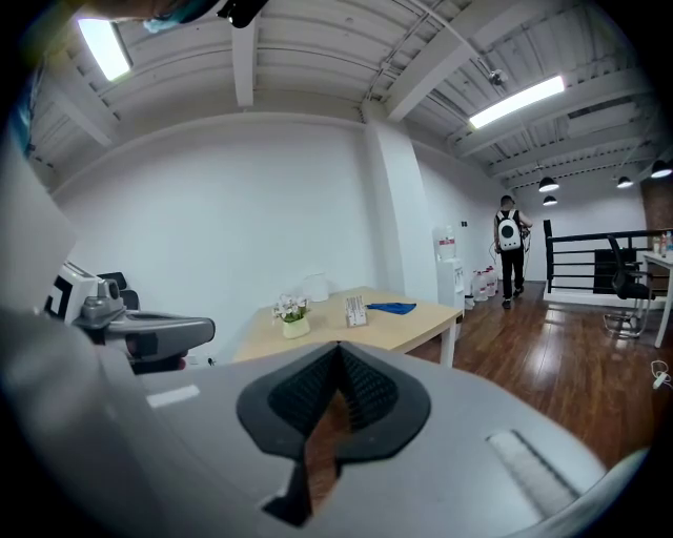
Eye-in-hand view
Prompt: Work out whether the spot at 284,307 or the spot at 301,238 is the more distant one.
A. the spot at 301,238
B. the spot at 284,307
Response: A

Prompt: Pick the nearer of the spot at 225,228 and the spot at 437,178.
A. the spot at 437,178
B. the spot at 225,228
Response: B

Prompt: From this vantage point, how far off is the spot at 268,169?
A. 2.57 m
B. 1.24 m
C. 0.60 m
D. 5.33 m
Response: B

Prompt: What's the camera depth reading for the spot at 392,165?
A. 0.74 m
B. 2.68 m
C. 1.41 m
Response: C

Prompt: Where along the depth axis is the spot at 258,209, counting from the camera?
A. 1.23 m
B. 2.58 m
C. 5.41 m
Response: A

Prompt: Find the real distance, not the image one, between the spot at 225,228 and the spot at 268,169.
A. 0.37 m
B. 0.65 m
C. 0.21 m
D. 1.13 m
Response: B

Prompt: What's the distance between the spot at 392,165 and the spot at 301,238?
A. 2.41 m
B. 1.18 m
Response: B

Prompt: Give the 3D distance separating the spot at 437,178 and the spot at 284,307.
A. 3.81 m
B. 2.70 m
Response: B

